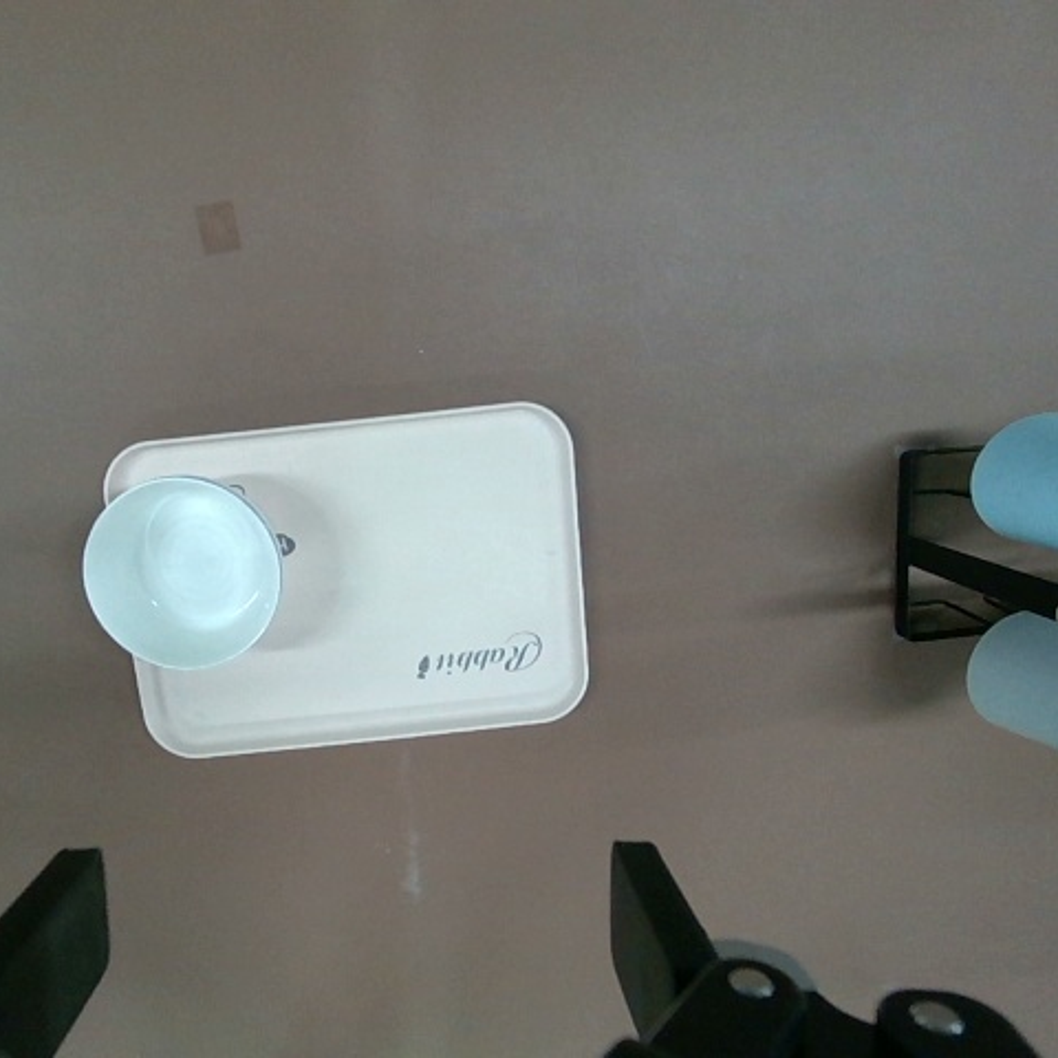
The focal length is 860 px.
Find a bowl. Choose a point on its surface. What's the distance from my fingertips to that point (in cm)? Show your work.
Where the fingertips would meet: at (363, 861), depth: about 16.4 cm
Bowl: at (179, 574), depth: about 55.4 cm
Forward = object depth - fingertip depth = 55.4 - 16.4 = 39.0 cm
Right of the fingertips: about -14.4 cm
Down from the fingertips: about -3.9 cm
Straight-line distance = sqrt(forward^2 + right^2 + down^2) = sqrt(39.0^2 + (-14.4)^2 + (-3.9)^2) = 41.8 cm
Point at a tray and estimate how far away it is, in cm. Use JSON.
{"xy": [435, 552], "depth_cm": 57.4}
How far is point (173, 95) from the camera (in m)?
0.518
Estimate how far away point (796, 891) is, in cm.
62.8
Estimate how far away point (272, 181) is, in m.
0.528
